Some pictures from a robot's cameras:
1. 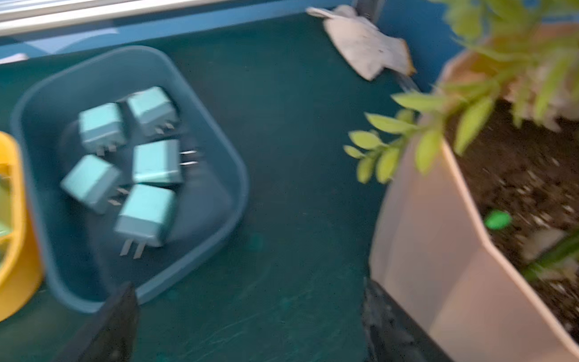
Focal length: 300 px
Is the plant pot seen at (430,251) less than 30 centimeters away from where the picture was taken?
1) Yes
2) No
1
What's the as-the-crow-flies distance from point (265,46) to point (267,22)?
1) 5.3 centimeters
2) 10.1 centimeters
1
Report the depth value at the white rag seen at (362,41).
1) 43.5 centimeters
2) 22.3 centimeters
1
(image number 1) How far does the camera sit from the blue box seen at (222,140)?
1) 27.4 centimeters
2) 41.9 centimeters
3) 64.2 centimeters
1
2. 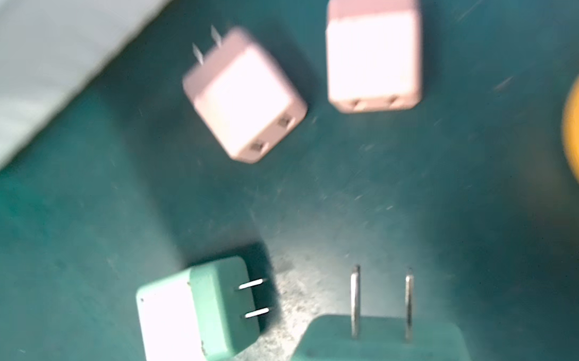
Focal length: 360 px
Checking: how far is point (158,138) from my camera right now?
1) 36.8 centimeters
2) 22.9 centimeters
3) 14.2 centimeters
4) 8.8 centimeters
2
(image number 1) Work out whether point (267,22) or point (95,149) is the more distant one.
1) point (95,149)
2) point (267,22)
2
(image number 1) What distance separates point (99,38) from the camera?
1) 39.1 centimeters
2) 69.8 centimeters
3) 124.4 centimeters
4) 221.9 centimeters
1
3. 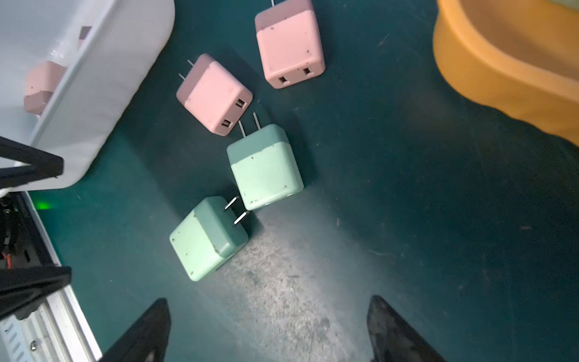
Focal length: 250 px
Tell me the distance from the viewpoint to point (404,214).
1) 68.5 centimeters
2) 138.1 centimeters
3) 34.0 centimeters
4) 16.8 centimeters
4
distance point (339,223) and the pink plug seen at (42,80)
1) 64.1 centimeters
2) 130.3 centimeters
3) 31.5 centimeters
3
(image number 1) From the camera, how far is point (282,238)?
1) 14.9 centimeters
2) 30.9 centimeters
2
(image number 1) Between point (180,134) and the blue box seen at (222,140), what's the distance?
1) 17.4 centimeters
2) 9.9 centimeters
2
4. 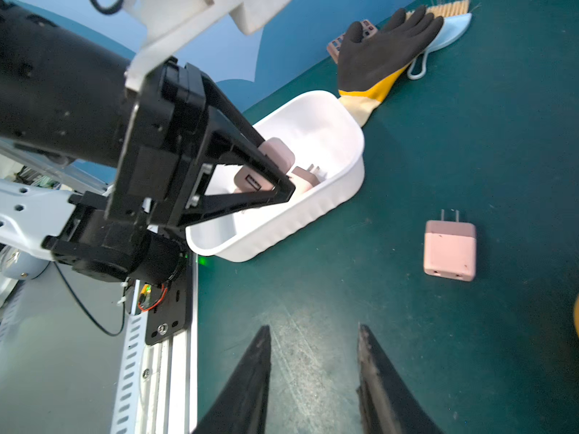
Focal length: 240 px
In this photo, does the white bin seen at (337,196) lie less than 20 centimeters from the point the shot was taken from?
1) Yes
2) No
2
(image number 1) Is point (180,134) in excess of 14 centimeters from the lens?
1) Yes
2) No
1
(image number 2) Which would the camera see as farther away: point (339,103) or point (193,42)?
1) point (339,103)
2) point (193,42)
2
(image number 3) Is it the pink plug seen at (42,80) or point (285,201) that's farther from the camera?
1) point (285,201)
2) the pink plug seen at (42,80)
2
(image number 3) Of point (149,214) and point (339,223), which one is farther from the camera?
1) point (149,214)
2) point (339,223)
1
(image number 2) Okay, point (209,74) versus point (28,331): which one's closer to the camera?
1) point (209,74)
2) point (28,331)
1
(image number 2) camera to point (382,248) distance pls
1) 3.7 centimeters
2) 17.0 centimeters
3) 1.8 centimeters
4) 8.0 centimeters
2
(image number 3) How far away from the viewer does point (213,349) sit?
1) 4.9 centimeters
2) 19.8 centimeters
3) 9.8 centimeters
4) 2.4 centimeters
2
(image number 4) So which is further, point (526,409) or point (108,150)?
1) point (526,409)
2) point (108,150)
1
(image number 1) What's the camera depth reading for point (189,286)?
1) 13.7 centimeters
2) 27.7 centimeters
2
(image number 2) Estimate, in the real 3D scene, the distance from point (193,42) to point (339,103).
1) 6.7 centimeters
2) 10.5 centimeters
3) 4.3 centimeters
2
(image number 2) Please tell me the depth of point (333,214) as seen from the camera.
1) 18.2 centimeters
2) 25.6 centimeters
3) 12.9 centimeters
1
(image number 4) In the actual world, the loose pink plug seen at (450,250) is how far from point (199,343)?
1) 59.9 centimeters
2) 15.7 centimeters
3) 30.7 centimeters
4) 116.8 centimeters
3
